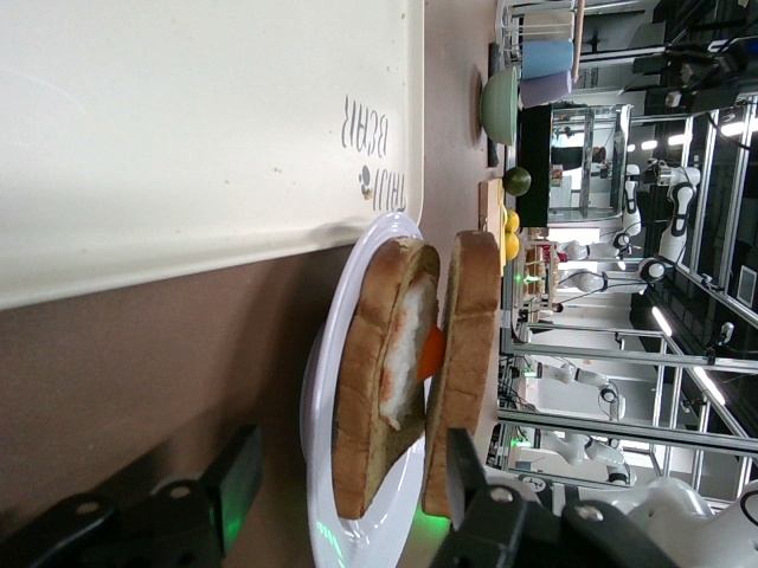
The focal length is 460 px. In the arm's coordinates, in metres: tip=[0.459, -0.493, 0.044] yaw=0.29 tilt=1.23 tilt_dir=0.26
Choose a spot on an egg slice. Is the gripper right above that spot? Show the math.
Egg slice: pixel (404, 352)
Going straight down, the gripper lands at: (311, 455)
Offset right in the picture ≈ 0.082 m
Offset up in the picture ≈ 0.019 m
Picture right, in the arm's axes = (cos(yaw), sin(yaw)) = (cos(0.29), sin(0.29)) = (0.958, 0.286)
Picture up, in the arm's axes = (-sin(yaw), cos(yaw)) = (-0.286, 0.958)
Move = offset right · picture right + offset up · picture up = 0.082 · (0.958, 0.286) + 0.019 · (-0.286, 0.958) = (0.073, 0.042) m
New position = tip + move = (0.459, -0.493) + (0.073, 0.042) = (0.532, -0.451) m
Length of the move = √(0.073² + 0.042²) = 0.084 m
Lined up (within 0.02 m)? 0.084 ≥ 0.02, so no
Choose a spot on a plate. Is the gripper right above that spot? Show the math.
Plate: pixel (316, 391)
Going straight down, the gripper lands at: (311, 455)
Offset right in the picture ≈ 0.006 m
Offset up in the picture ≈ 0.023 m
Picture right, in the arm's axes = (cos(yaw), sin(yaw)) = (cos(0.29), sin(0.29)) = (0.958, 0.286)
Picture up, in the arm's axes = (-sin(yaw), cos(yaw)) = (-0.286, 0.958)
Move = offset right · picture right + offset up · picture up = 0.006 · (0.958, 0.286) + 0.023 · (-0.286, 0.958) = (-0.001, 0.024) m
New position = tip + move = (0.459, -0.493) + (-0.001, 0.024) = (0.458, -0.469) m
Length of the move = √((-0.001)² + 0.024²) = 0.024 m
Lined up (within 0.02 m)? 0.024 ≥ 0.02, so no
